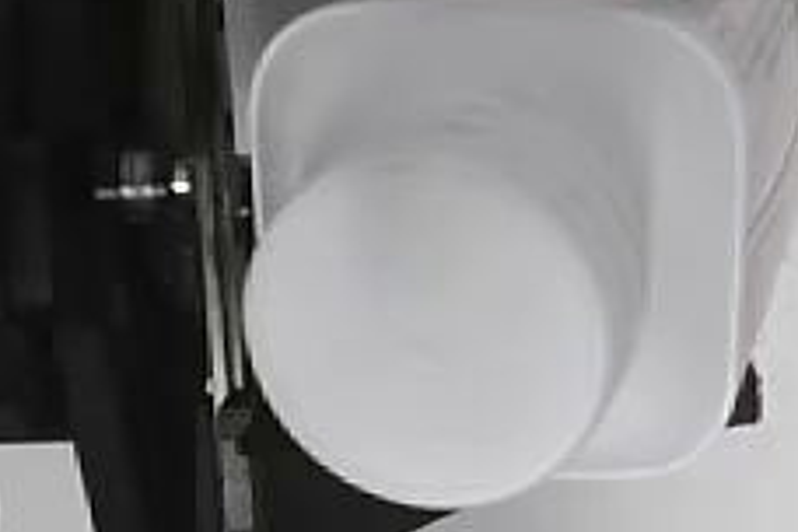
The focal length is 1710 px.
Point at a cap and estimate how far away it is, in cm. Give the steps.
Position in the image: (425, 327)
Edge pixels: (298, 195), (563, 459)
Span in the image = √((563 - 298)² + (459 - 195)²) = 374 px
Actual span ≈ 3.7 cm
Depth = focal length × actual span / span in the image = 1710 × 3.7 / 374 = 16.9 cm
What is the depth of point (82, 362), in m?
0.212
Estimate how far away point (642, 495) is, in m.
0.311
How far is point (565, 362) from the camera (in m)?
0.166
